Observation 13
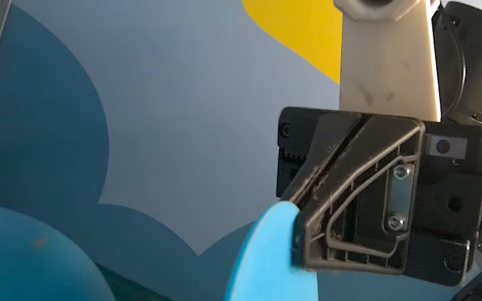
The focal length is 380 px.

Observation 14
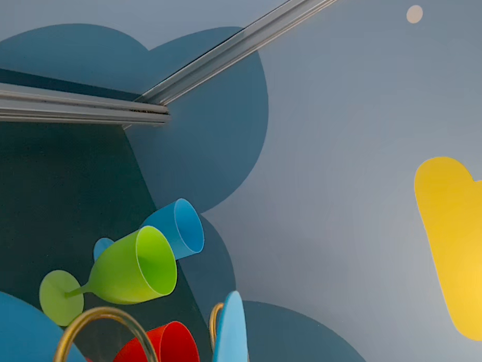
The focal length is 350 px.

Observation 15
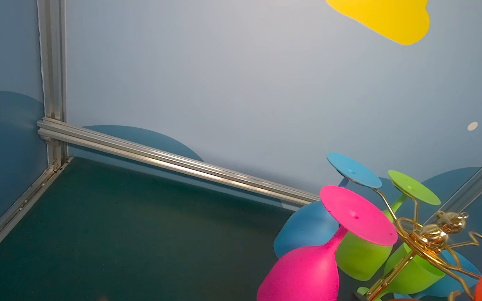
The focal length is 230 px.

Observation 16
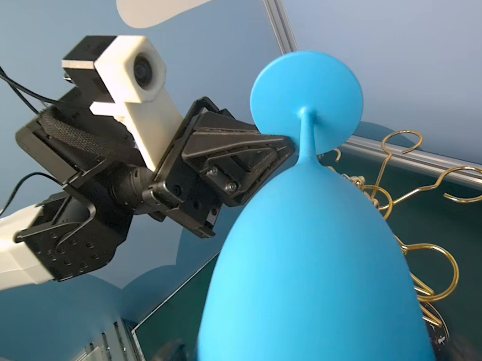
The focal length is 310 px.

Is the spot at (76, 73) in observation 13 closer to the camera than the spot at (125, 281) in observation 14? No.
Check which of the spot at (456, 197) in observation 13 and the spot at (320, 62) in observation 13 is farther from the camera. The spot at (320, 62) in observation 13.
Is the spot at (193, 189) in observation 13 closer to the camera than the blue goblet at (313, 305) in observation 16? No.
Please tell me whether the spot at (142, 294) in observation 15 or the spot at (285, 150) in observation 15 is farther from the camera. The spot at (285, 150) in observation 15.
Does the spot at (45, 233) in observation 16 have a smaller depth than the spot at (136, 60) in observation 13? Yes.
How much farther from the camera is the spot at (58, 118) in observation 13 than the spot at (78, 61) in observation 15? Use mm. 242 millimetres.
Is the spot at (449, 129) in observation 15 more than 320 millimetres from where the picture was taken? Yes.
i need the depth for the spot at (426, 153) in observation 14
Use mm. Approx. 702 millimetres.
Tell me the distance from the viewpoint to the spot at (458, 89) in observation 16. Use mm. Approx. 521 millimetres.
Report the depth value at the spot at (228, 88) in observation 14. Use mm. Approx. 769 millimetres.
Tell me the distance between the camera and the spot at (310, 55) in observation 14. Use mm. Approx. 726 millimetres.
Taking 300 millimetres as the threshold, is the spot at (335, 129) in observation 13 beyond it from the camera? No.
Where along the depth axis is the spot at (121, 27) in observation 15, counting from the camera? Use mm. Approx. 486 millimetres.
